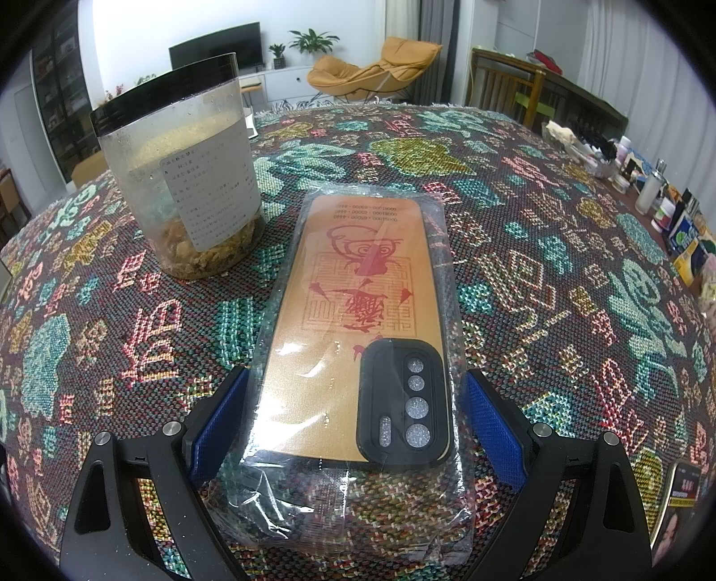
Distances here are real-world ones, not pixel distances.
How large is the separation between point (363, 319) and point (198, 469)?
86 mm

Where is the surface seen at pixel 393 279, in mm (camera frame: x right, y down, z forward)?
(19, -8, 132)

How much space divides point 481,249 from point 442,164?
119 millimetres

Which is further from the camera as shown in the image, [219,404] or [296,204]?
[296,204]

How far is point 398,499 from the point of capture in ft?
0.26

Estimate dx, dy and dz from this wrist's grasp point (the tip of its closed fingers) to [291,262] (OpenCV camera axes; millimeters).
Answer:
(-33, -54, 9)

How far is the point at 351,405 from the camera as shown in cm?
9.6

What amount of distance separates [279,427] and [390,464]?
0.138 feet

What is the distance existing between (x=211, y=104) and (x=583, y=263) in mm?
255

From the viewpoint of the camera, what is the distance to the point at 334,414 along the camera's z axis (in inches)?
3.70

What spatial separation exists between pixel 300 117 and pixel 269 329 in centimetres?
33.2

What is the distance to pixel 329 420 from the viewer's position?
93mm

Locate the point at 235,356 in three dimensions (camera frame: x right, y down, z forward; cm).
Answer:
(-5.5, 2.8, 11.8)

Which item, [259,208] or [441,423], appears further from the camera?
[259,208]

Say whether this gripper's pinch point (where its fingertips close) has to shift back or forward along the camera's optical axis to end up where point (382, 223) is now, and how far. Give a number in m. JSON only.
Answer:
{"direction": "forward", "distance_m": 0.028}

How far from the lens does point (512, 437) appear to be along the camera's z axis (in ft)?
0.21

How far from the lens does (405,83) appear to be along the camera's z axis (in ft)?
4.53

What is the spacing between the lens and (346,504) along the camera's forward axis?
77 mm

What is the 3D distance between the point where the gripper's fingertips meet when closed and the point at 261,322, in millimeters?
52

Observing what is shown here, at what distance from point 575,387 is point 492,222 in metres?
0.13

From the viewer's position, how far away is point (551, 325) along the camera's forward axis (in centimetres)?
12.8

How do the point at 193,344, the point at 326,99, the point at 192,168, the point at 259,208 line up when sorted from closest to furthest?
1. the point at 192,168
2. the point at 193,344
3. the point at 259,208
4. the point at 326,99

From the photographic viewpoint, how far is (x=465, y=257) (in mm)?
158

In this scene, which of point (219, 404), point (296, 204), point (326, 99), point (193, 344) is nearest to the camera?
point (219, 404)

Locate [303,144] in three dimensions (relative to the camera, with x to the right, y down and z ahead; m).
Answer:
(-0.053, -0.159, 0.257)

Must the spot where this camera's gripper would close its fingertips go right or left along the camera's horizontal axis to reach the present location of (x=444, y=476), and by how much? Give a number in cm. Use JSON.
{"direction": "right", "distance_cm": 3.2}
